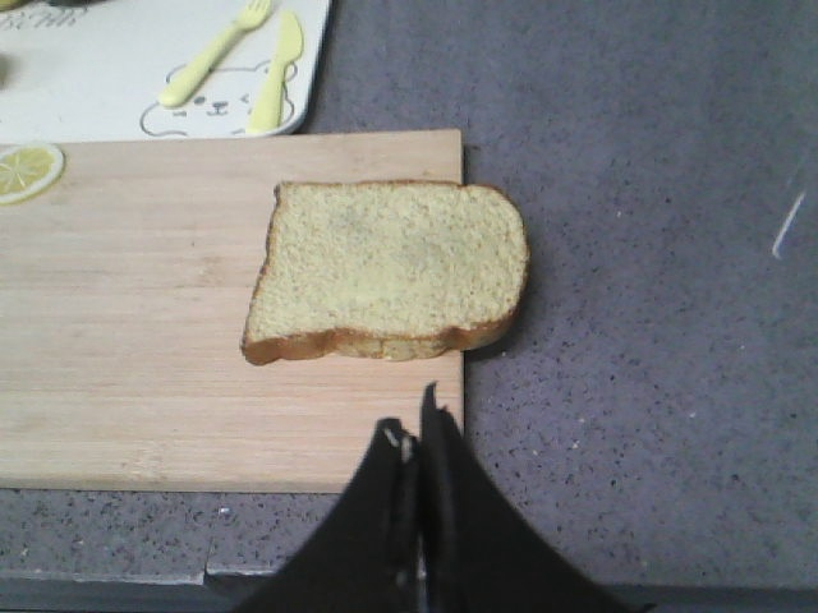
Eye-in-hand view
1. Checking: how far is the bread from my camera right now?
0.326 m
2. Could you tell me how far to the left or right the bread is from the fingers?
Left 0.008 m
